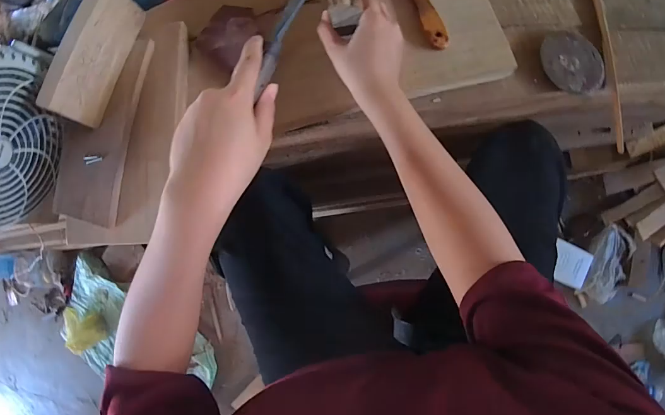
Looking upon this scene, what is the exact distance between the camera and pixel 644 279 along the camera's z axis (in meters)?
0.895

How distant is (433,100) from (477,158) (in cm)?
17.4

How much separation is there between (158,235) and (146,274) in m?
0.038

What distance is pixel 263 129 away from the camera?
31.8 centimetres

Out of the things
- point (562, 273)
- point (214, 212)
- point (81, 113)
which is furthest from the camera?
point (562, 273)

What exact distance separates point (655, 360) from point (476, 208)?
114.1 centimetres

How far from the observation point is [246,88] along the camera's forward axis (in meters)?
0.303

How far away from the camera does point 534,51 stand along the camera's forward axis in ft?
1.447

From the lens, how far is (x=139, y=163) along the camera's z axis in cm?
44.3

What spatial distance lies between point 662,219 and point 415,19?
678 millimetres

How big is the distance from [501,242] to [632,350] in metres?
1.055

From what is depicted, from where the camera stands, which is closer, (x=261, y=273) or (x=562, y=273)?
(x=261, y=273)

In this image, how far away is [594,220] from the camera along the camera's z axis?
3.182ft

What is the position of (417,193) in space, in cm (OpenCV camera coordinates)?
(8.3, -1.4, 37.3)

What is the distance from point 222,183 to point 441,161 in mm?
207

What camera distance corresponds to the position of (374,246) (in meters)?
1.070

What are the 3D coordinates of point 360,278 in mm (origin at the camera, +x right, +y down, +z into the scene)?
(81, 203, 1100)

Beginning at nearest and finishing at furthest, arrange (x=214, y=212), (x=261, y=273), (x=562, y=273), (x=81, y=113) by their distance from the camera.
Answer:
(x=214, y=212)
(x=81, y=113)
(x=261, y=273)
(x=562, y=273)

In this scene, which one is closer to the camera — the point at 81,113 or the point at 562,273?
the point at 81,113

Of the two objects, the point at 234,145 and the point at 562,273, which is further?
the point at 562,273

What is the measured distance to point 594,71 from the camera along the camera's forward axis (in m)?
0.413

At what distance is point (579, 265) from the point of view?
902 mm

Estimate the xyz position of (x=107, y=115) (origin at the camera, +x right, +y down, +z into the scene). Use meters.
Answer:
(-0.295, -0.118, 0.435)
